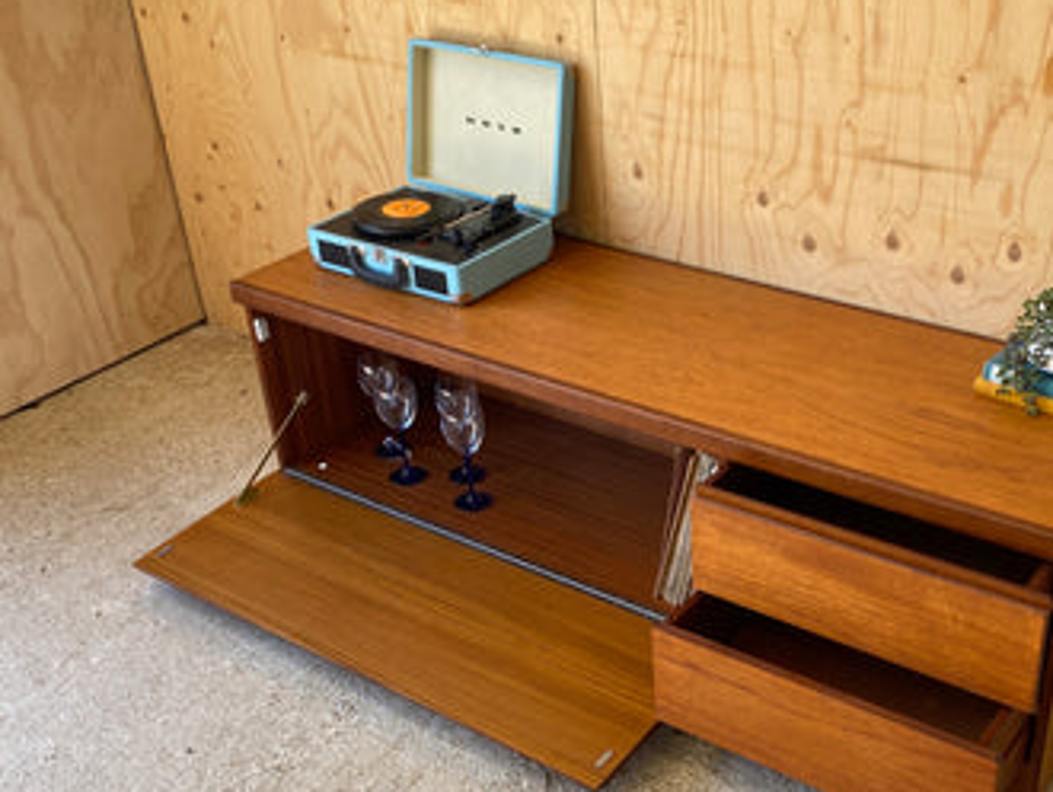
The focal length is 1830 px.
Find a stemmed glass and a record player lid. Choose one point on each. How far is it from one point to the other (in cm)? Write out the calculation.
Stemmed glass: at (464, 435), depth: about 282.7 cm
Record player lid: at (489, 122), depth: about 286.2 cm
Gap across the image: about 49.2 cm
Depth gap = 286.2 - 282.7 = 3.5 cm
Straight-line distance = sqrt(gap across the image^2 + depth gap^2) = sqrt(49.2^2 + 3.5^2) = 49.3 cm
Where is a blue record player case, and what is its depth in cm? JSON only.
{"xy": [464, 177], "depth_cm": 293.1}
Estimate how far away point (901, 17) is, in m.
2.434
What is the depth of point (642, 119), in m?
2.734
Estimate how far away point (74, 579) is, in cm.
287.9
